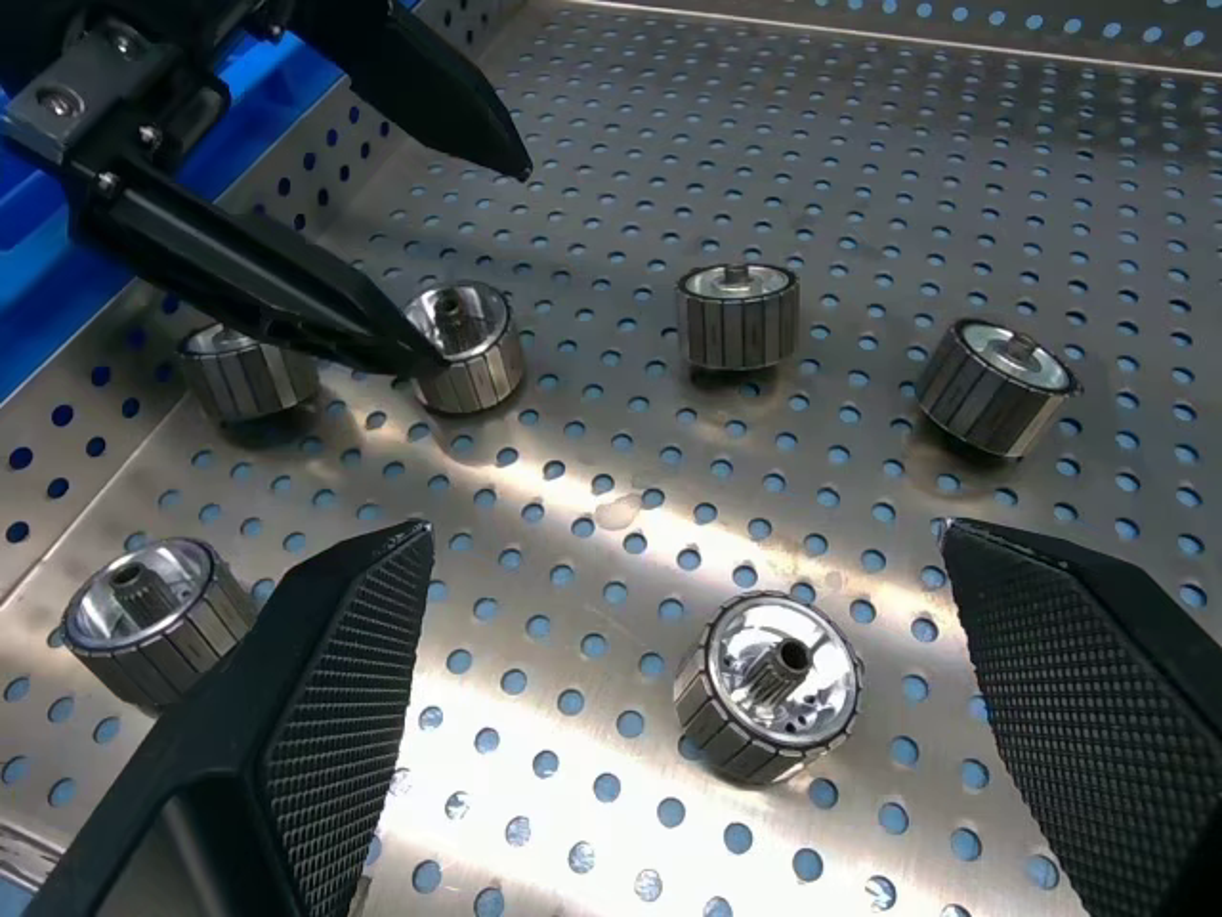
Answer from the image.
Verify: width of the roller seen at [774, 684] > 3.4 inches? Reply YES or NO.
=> NO
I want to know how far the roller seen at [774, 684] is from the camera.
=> Approx. 16.3 centimeters
